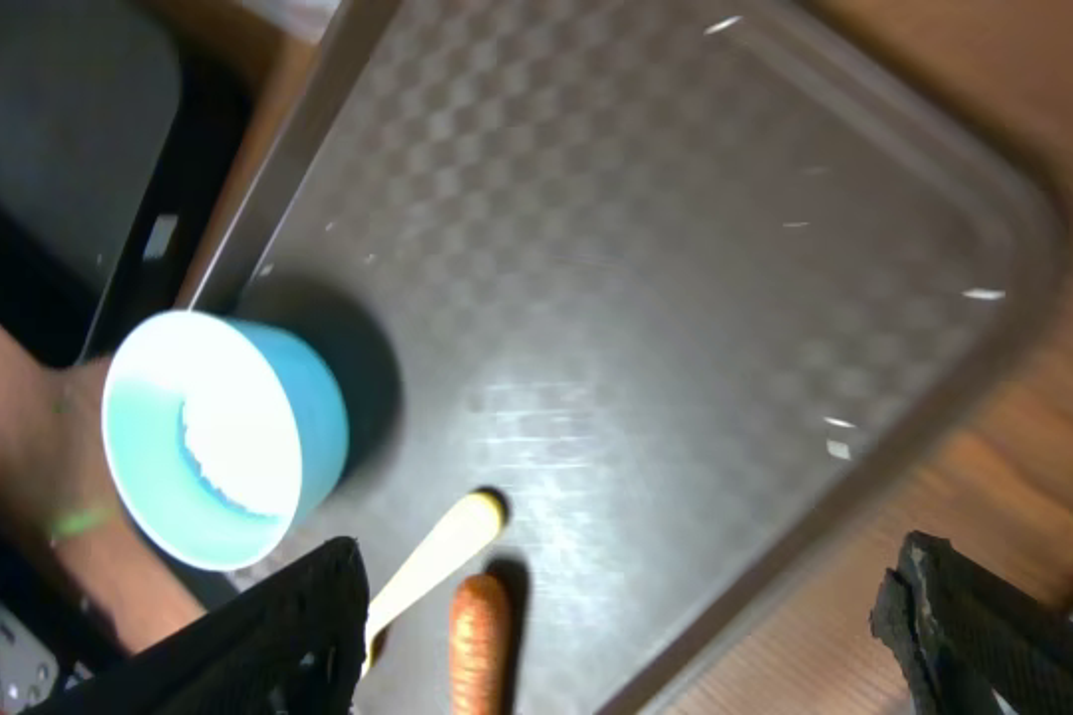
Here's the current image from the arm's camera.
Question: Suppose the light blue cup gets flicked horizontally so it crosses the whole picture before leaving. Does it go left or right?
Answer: right

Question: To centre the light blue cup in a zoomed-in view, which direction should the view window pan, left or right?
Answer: left

